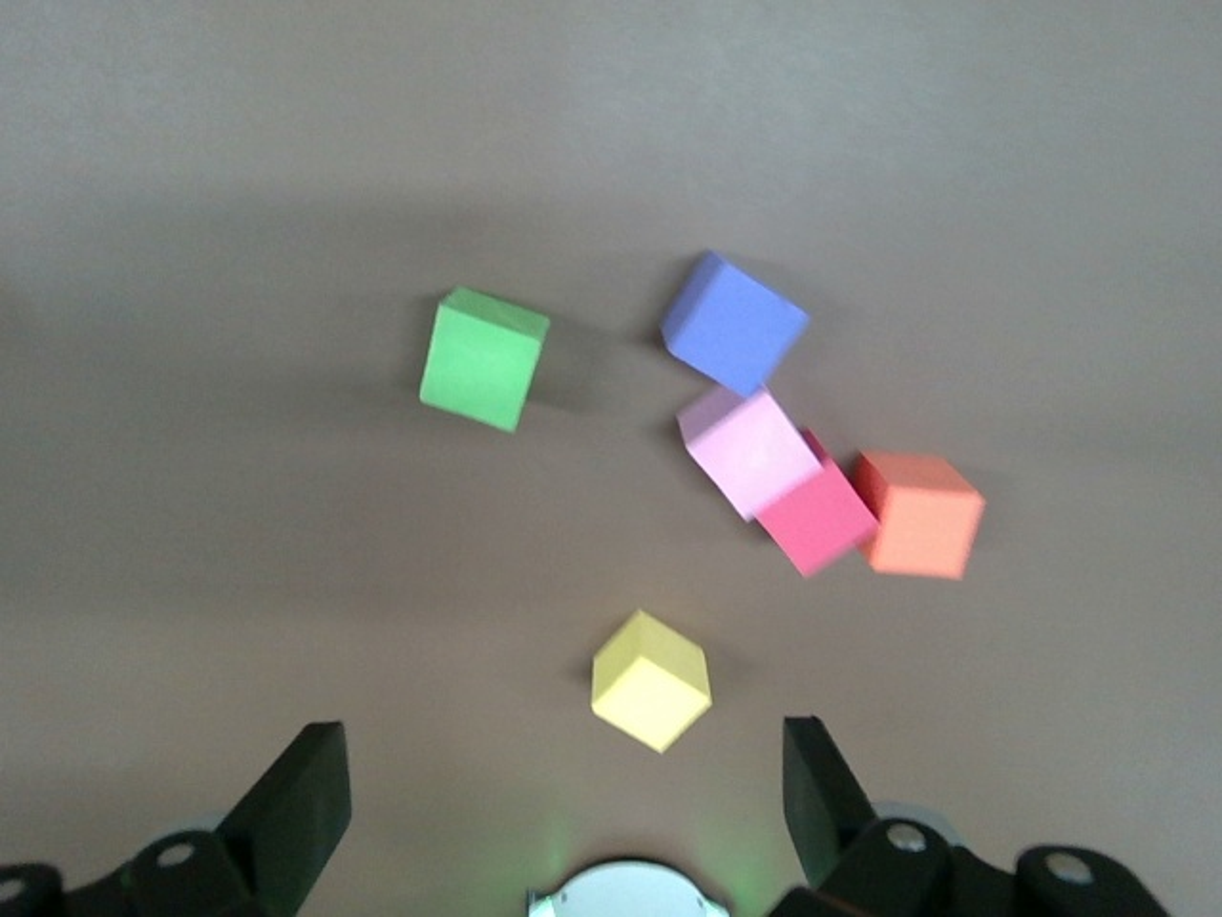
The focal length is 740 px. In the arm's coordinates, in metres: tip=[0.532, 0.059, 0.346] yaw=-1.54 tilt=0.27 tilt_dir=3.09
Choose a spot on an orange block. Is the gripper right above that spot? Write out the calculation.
Orange block: at (923, 501)
Spot straight below the gripper: (603, 350)
Offset right in the picture ~ 0.201 m
Offset up in the picture ~ -0.085 m
Picture right, in the arm's axes = (cos(yaw), sin(yaw)) = (cos(-1.54), sin(-1.54)) = (0.031, -1.000)
Picture up, in the arm's axes = (-sin(yaw), cos(yaw)) = (1.000, 0.031)
Move = offset right * picture right + offset up * picture up = 0.201 * (0.031, -1.000) + (-0.085) * (1.000, 0.031) = (-0.079, -0.204) m
Goal = tip + move = (0.532, 0.059) + (-0.079, -0.204) = (0.453, -0.145) m
Distance to move = sqrt((-0.079)**2 + (-0.204)**2) = 0.219 m
Lined up (within 0.02 m)? 0.219 >= 0.02, so no
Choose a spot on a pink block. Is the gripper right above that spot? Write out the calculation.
Pink block: at (745, 440)
Spot straight below the gripper: (603, 350)
Offset right in the picture ~ 0.087 m
Offset up in the picture ~ -0.042 m
Picture right, in the arm's axes = (cos(yaw), sin(yaw)) = (cos(-1.54), sin(-1.54)) = (0.031, -1.000)
Picture up, in the arm's axes = (-sin(yaw), cos(yaw)) = (1.000, 0.031)
Move = offset right * picture right + offset up * picture up = 0.087 * (0.031, -1.000) + (-0.042) * (1.000, 0.031) = (-0.039, -0.088) m
Goal = tip + move = (0.532, 0.059) + (-0.039, -0.088) = (0.493, -0.029) m
Distance to move = sqrt((-0.039)**2 + (-0.088)**2) = 0.096 m
Lined up (within 0.02 m)? 0.096 >= 0.02, so no
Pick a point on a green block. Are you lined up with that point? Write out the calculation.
Green block: at (485, 348)
Spot straight below the gripper: (603, 350)
Offset right in the picture ~ -0.066 m
Offset up in the picture ~ 0.017 m
Picture right, in the arm's axes = (cos(yaw), sin(yaw)) = (cos(-1.54), sin(-1.54)) = (0.031, -1.000)
Picture up, in the arm's axes = (-sin(yaw), cos(yaw)) = (1.000, 0.031)
Move = offset right * picture right + offset up * picture up = -0.066 * (0.031, -1.000) + 0.017 * (1.000, 0.031) = (0.015, 0.067) m
Goal = tip + move = (0.532, 0.059) + (0.015, 0.067) = (0.547, 0.126) m
Distance to move = sqrt(0.015**2 + 0.067**2) = 0.069 m
Lined up (within 0.02 m)? 0.069 >= 0.02, so no
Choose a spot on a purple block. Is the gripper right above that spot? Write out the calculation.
Purple block: at (728, 325)
Spot straight below the gripper: (603, 350)
Offset right in the picture ~ 0.073 m
Offset up in the picture ~ 0.029 m
Picture right, in the arm's axes = (cos(yaw), sin(yaw)) = (cos(-1.54), sin(-1.54)) = (0.031, -1.000)
Picture up, in the arm's axes = (-sin(yaw), cos(yaw)) = (1.000, 0.031)
Move = offset right * picture right + offset up * picture up = 0.073 * (0.031, -1.000) + 0.029 * (1.000, 0.031) = (0.031, -0.072) m
Goal = tip + move = (0.532, 0.059) + (0.031, -0.072) = (0.563, -0.013) m
Distance to move = sqrt(0.031**2 + (-0.072)**2) = 0.078 m
Lined up (within 0.02 m)? 0.078 >= 0.02, so no
